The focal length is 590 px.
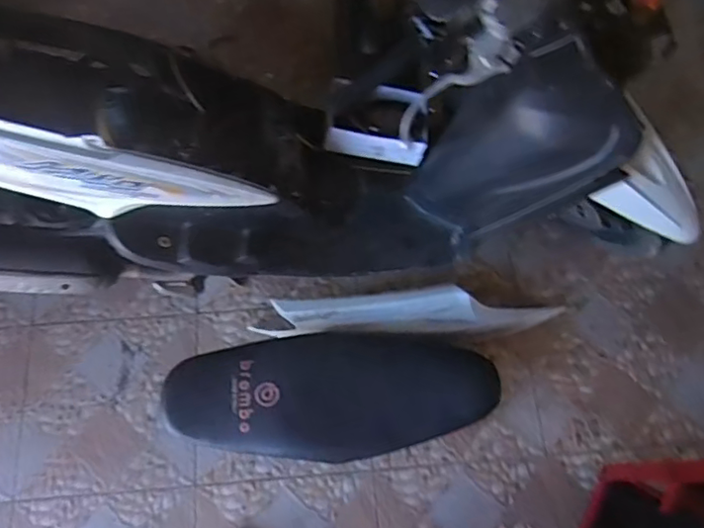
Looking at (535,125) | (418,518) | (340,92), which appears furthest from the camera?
(418,518)

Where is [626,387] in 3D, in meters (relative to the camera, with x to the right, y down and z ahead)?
(0.667, 0.299, 1.442)

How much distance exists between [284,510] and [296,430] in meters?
0.215

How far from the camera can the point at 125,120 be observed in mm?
1200

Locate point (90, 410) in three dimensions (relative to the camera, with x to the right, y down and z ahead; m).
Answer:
(-0.622, 0.349, 1.411)

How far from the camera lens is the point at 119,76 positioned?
1132 millimetres

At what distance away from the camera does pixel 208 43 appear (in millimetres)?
1788

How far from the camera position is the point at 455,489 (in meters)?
1.374

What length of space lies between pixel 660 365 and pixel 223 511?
1126 millimetres

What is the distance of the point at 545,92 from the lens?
0.940 meters

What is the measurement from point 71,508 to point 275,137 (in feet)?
3.160

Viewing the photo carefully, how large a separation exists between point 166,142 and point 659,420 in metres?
1.282

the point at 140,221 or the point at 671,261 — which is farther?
the point at 671,261

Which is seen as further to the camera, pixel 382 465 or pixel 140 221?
pixel 382 465

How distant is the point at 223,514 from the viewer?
133.7cm

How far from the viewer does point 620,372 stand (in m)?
1.458

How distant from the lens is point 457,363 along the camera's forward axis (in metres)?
1.279

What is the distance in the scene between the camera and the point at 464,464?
4.575ft

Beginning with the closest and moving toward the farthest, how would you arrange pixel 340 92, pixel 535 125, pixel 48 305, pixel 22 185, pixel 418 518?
1. pixel 22 185
2. pixel 535 125
3. pixel 340 92
4. pixel 418 518
5. pixel 48 305

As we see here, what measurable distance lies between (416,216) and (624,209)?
427mm

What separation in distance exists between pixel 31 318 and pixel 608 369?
1.438 metres

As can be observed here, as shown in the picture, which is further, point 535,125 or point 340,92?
point 340,92

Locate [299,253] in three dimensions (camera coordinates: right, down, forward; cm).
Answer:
(-10.8, -2.1, 120.5)
